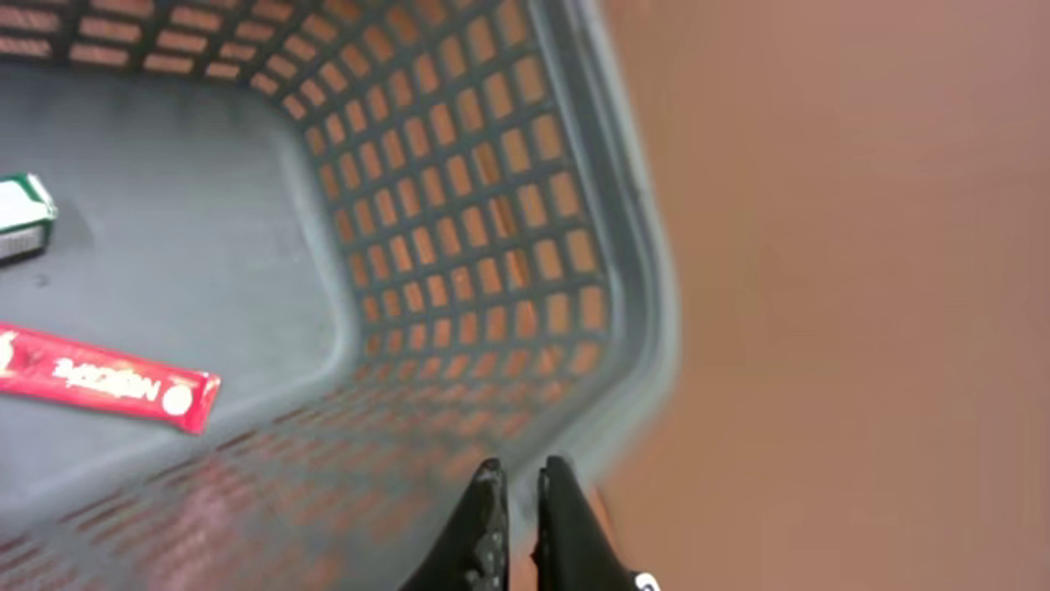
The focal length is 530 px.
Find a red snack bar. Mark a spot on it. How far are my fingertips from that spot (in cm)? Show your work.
Where the fingertips would meet: pixel (522, 485), depth ~ 9.5 cm
Red snack bar: pixel (59, 370), depth ~ 25.3 cm
Ahead = object depth - fingertip depth = 25.3 - 9.5 = 15.8 cm
Right of the fingertips ~ -22.4 cm
Down from the fingertips ~ 0.2 cm
Straight-line distance = sqrt(ahead**2 + right**2 + down**2) = sqrt(15.8**2 + (-22.4)**2 + 0.2**2) = 27.4 cm
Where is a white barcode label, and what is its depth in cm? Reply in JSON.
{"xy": [23, 240], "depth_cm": 25.0}
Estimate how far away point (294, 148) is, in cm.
37.0
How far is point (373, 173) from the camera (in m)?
0.352
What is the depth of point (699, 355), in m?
0.574
